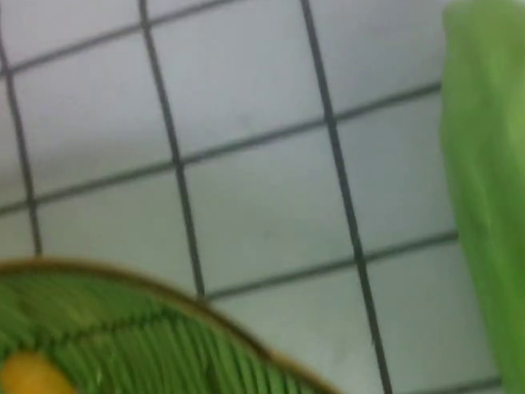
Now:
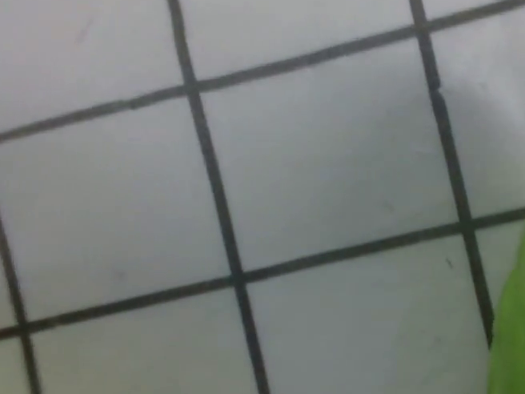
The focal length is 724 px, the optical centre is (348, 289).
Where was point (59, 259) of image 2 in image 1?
[202, 112]
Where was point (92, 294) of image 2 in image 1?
[226, 137]
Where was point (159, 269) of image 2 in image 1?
[274, 118]
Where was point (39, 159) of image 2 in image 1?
[187, 40]
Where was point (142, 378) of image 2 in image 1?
[262, 197]
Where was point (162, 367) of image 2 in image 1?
[276, 189]
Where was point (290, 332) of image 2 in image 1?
[368, 163]
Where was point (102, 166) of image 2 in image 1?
[232, 44]
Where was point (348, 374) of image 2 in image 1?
[409, 192]
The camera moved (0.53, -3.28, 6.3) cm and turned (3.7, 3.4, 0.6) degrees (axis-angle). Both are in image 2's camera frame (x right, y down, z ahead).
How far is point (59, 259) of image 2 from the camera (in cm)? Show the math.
Same point in image 1: (202, 112)
Lens distortion: small
Corrected for the turn = (202, 112) rotated by (-3.7, -3.4, -0.6) degrees = (157, 161)
Shift in x = 157 - 59 = 98 px
Pixels from centre = 157 - 348 = -191 px
Depth = (focal length × move right - pixels from centre × move ahead) / shift = (724 × 0.53 - (-191) × 6.3) / 98 = (383.72 - (-1203.3)) / 98 = 1587.02 / 98 = 16.2 cm
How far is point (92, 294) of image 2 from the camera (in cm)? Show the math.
Same point in image 1: (226, 137)
Lens distortion: small
Corrected for the turn = (226, 137) rotated by (-3.7, -3.4, -0.6) degrees = (182, 185)
Shift in y = 185 - 294 = -109 px
Pixels from centre = 185 - 289 = -104 px
Depth = (focal length × move down - pixels from centre × move ahead) / shift = (724 × (-3.28) - (-104) × 6.3) / (-109) = (-2374.72 - (-655.2)) / (-109) = -1719.52 / (-109) = 15.8 cm
